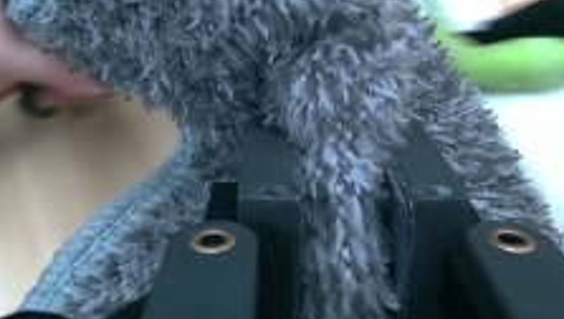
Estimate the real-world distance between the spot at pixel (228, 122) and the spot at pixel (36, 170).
27cm

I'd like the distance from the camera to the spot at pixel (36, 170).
33cm

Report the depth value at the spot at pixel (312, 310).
8cm

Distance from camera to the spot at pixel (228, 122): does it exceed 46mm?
yes

